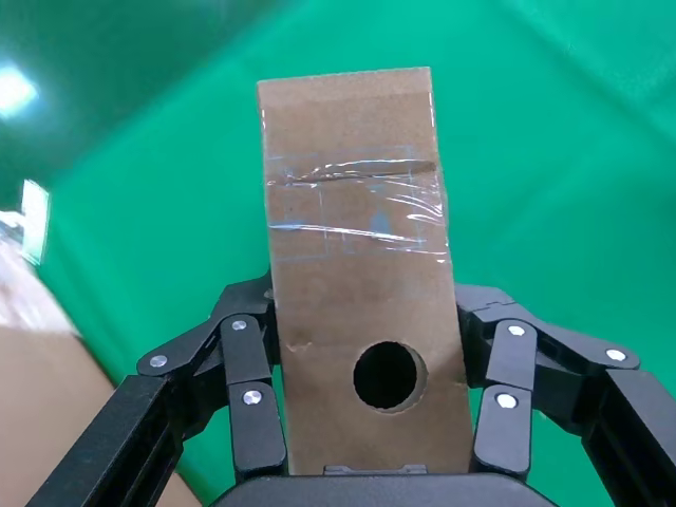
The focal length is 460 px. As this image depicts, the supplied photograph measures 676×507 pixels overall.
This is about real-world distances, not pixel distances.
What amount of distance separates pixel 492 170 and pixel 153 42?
1.230ft

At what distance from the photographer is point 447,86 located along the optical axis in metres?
0.49

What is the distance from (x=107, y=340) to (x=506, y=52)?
0.50 meters

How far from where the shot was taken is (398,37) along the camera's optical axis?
493 millimetres

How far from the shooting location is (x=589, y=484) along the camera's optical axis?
41.7 centimetres

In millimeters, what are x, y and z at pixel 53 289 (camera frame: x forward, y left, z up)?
(418, 268, -34)

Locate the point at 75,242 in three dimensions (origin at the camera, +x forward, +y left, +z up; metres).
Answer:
(0.429, 0.252, 0.011)

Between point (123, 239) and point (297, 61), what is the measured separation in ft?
0.83

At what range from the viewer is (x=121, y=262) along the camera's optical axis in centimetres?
42.8

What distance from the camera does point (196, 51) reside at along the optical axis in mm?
475

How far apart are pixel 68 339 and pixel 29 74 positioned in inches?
11.05

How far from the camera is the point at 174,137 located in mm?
457

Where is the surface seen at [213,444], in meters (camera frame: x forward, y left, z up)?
(0.401, 0.111, -0.170)

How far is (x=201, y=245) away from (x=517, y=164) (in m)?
0.33

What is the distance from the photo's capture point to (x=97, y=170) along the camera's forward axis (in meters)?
0.45

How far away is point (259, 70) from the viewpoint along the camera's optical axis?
0.48 meters

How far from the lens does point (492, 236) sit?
45.6 cm

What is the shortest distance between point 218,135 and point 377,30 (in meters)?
0.20
